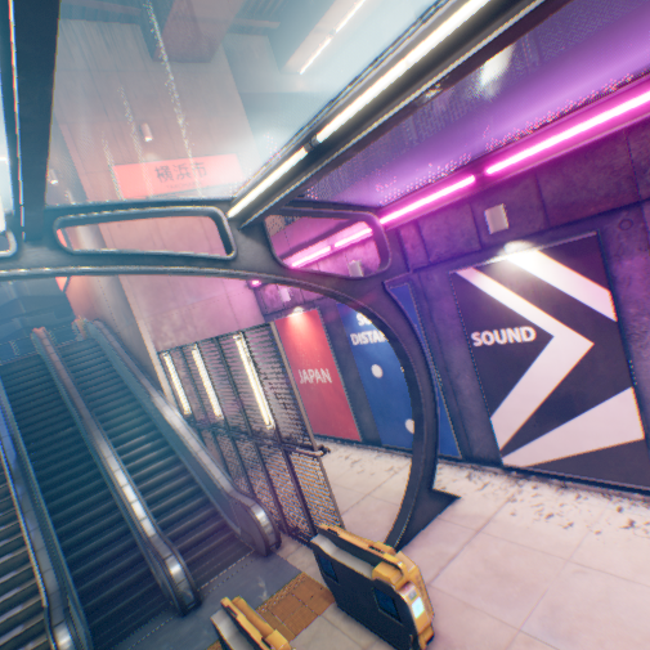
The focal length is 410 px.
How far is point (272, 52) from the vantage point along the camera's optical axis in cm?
1730

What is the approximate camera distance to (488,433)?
919 centimetres

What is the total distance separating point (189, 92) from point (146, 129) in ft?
8.56

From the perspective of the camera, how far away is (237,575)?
8.25m

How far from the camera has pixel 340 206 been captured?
307 inches

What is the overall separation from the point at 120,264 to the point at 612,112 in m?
6.29

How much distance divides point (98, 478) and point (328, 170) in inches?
415

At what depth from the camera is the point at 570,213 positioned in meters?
6.79

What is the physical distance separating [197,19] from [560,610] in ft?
54.0

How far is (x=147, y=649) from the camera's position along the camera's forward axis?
6.89 m

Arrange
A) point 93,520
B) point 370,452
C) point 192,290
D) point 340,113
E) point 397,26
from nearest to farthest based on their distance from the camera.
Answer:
1. point 340,113
2. point 93,520
3. point 370,452
4. point 192,290
5. point 397,26

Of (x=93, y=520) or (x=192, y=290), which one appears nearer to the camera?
(x=93, y=520)

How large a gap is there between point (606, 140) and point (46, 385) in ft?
53.4

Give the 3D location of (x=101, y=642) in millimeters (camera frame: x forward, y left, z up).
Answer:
(7405, 4375, -6212)

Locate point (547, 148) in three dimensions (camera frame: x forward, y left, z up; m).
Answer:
(5.91, -2.98, 2.35)

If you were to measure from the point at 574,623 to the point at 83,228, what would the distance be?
16151 millimetres

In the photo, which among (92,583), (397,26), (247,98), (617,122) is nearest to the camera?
(617,122)

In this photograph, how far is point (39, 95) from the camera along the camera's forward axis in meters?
2.45

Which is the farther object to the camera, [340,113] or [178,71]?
[178,71]

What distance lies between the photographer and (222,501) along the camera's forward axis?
9.89 meters

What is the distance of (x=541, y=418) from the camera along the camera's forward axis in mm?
8032

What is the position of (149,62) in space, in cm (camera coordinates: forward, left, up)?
(1379, 580, 860)
